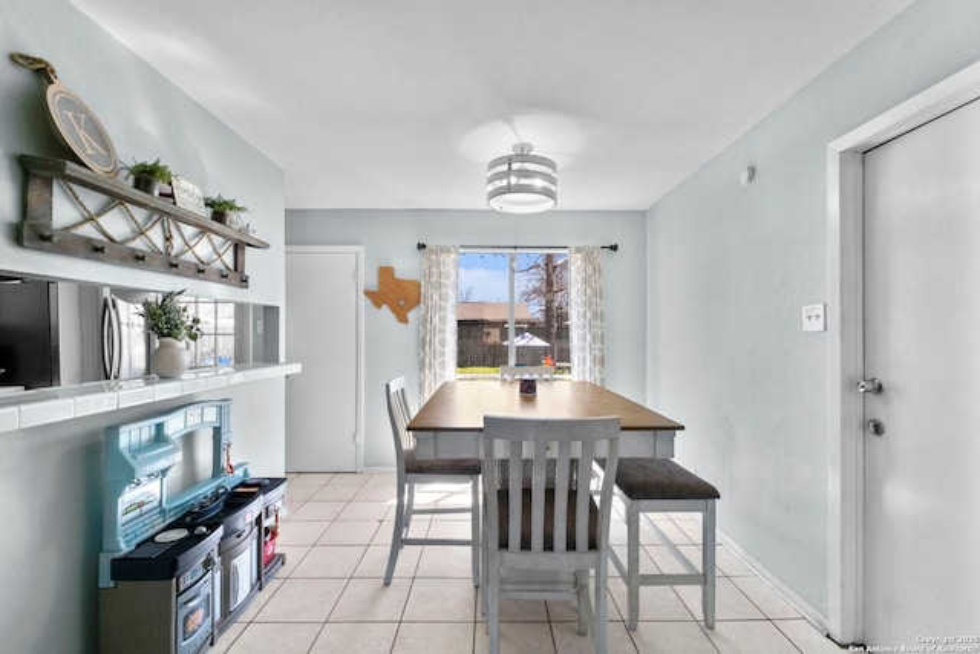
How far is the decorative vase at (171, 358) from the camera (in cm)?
196.2
